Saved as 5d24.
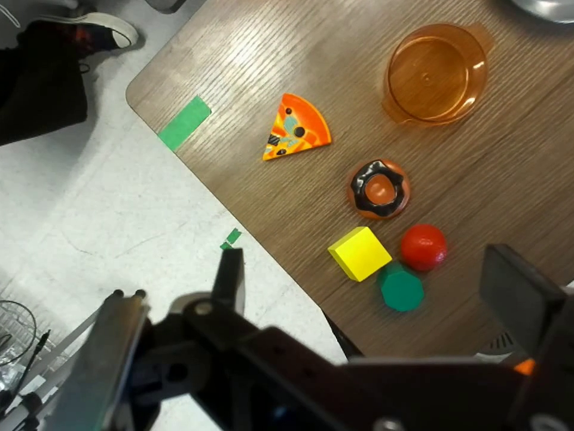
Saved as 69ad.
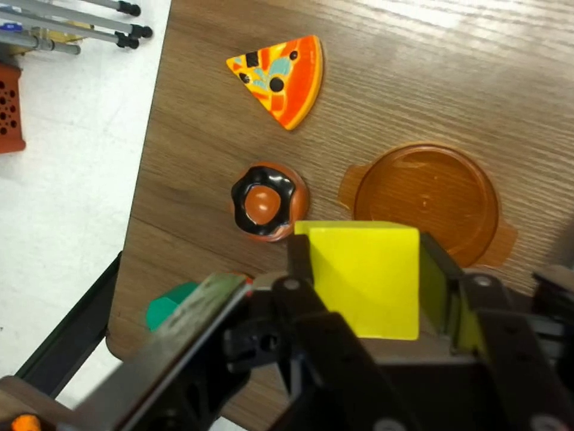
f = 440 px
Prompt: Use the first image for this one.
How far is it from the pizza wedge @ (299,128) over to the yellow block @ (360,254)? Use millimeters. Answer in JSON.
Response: {"answer_mm": 134}

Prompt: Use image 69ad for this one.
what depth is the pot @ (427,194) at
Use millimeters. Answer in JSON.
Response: {"answer_mm": 296}

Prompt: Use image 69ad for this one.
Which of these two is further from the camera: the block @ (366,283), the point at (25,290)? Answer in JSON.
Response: {"answer": "point at (25,290)"}

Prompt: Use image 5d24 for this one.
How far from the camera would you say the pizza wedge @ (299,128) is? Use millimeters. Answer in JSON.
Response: {"answer_mm": 422}

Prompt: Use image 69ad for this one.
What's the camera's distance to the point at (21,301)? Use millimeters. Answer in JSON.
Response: {"answer_mm": 1423}

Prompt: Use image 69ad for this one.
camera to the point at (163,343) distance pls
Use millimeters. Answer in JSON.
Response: {"answer_mm": 99}

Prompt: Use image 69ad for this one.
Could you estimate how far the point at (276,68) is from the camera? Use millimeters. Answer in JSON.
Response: {"answer_mm": 303}

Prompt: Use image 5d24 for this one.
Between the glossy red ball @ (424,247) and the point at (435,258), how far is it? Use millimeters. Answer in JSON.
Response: {"answer_mm": 14}

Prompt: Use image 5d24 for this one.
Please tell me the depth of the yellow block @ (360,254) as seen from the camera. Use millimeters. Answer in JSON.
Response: {"answer_mm": 423}

